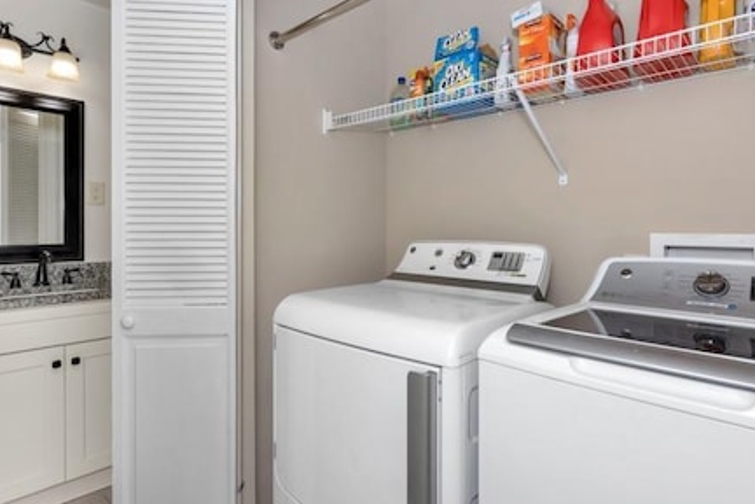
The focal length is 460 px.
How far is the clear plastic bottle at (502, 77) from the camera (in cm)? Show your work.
Opposite edges: (503, 38), (507, 108)
Physical size ≈ 24.8 cm
Size in pixels = √((507 - 503)² + (108 - 38)²) = 70 px
Distance = focal length × physical size / size in pixels = 460 × 24.8 / 70 = 163.0 cm
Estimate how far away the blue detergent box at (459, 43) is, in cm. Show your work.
Opposite edges: (434, 49), (480, 37)
Physical size ≈ 18.9 cm
Size in pixels = √((480 - 434)² + (49 - 37)²) = 48 px
Distance = focal length × physical size / size in pixels = 460 × 18.9 / 48 = 181.1 cm
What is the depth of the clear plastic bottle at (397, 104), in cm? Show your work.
Opposite edges: (401, 75), (398, 127)
Physical size ≈ 23.7 cm
Size in pixels = √((401 - 398)² + (127 - 75)²) = 52 px
Distance = focal length × physical size / size in pixels = 460 × 23.7 / 52 = 209.7 cm
